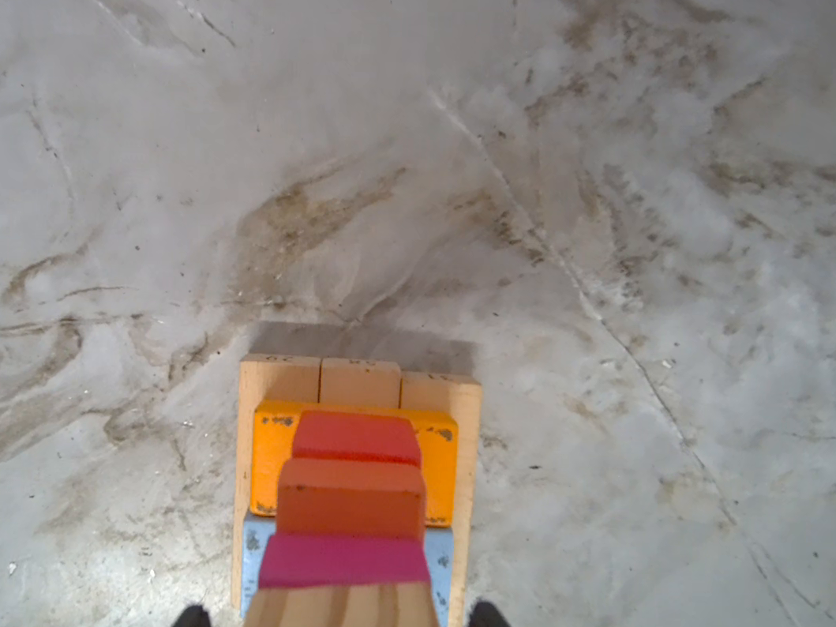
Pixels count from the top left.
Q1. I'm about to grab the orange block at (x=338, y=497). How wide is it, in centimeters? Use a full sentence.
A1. The estimated width of the orange block at (x=338, y=497) is 1.4 centimeters.

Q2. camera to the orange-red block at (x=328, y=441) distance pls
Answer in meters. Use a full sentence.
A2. The depth of the orange-red block at (x=328, y=441) is 0.123 meters.

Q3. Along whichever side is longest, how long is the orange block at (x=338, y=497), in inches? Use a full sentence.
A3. End to end, the orange block at (x=338, y=497) spans about 1.1 inches.

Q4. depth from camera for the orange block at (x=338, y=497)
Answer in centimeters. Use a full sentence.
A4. Measured from the camera, the orange block at (x=338, y=497) is 10.4 centimeters away.

